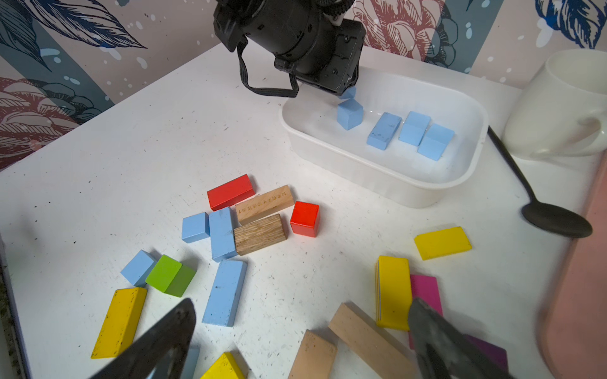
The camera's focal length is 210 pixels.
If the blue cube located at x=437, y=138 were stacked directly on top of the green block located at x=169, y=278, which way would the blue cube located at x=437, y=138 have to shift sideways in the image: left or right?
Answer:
left
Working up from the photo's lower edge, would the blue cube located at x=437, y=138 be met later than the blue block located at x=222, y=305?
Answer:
yes
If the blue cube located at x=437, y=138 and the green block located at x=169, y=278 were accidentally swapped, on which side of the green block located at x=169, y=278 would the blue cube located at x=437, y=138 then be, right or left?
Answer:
left
